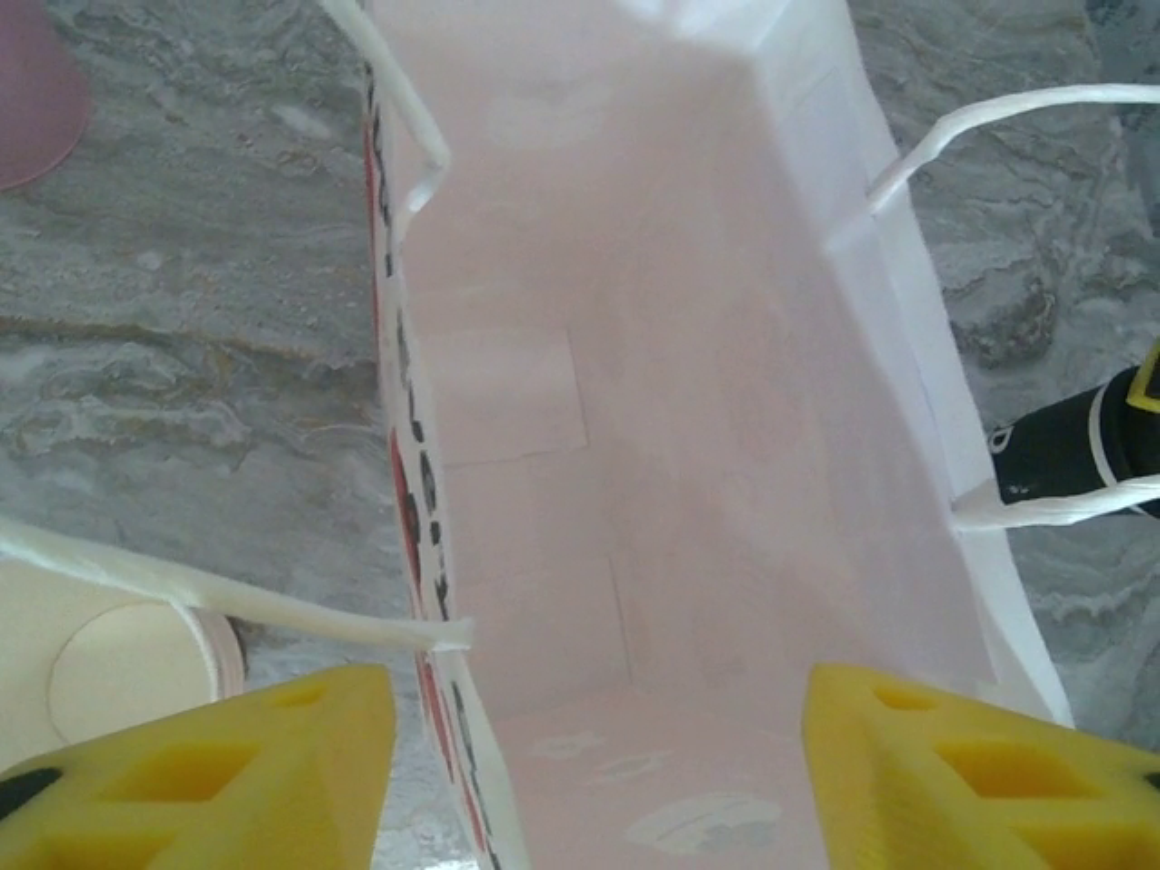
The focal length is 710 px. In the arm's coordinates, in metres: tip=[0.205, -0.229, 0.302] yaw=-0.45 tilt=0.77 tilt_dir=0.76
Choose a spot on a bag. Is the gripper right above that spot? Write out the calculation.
Bag: at (686, 434)
Where the gripper would land: (415, 645)
Offset right in the picture ≈ 0.094 m
Offset up in the picture ≈ 0.086 m
Picture right, in the arm's axes = (cos(yaw), sin(yaw)) = (cos(-0.45), sin(-0.45)) = (0.900, -0.435)
Picture up, in the arm's axes = (-sin(yaw), cos(yaw)) = (0.435, 0.900)
Move = offset right × picture right + offset up × picture up = 0.094 × (0.900, -0.435) + 0.086 × (0.435, 0.900) = (0.122, 0.037) m
New position = tip + move = (0.205, -0.229) + (0.122, 0.037) = (0.327, -0.192) m
Distance to move = √(0.122² + 0.037²) = 0.127 m
Lined up (within 0.02 m)? 0.127 ≥ 0.02, so no
